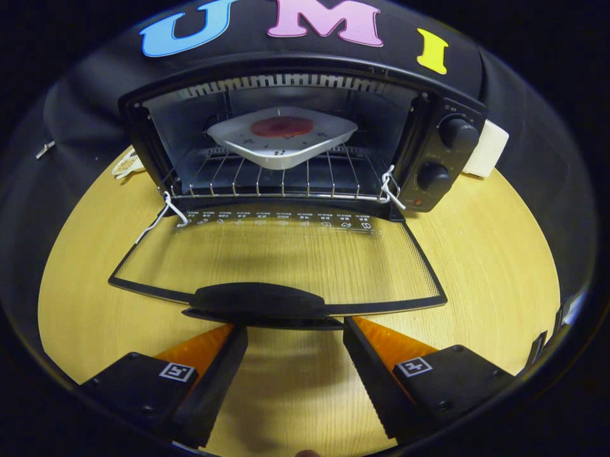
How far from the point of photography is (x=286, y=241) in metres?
0.214

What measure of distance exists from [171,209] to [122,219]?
0.412 ft

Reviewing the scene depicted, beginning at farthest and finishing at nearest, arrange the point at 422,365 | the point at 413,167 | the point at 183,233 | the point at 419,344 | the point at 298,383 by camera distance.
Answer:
1. the point at 183,233
2. the point at 413,167
3. the point at 298,383
4. the point at 419,344
5. the point at 422,365

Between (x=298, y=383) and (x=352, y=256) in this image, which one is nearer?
(x=298, y=383)

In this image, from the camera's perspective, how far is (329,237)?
0.723ft

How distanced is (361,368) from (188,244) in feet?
0.698

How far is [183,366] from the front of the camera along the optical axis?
2.41 inches

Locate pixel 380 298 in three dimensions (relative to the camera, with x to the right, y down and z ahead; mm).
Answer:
(72, 74, 176)

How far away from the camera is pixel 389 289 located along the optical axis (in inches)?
7.17

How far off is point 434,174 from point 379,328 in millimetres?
164

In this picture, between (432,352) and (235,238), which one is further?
(235,238)

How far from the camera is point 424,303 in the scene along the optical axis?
169 millimetres

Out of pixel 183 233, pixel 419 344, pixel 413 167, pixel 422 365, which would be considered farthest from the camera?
pixel 183 233

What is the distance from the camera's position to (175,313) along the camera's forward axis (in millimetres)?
154

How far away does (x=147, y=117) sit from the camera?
124 mm

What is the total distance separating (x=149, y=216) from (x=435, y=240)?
15.15 inches

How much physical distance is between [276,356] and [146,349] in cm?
13.1

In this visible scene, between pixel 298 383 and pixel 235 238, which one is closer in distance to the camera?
pixel 298 383

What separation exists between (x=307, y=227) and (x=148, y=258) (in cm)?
19.2

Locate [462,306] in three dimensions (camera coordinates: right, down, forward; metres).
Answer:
(0.177, 0.096, 0.166)

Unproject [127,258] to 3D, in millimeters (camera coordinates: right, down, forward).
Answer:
(-219, 39, 186)

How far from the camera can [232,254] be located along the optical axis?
0.199 m

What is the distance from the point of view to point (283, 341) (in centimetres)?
14.9
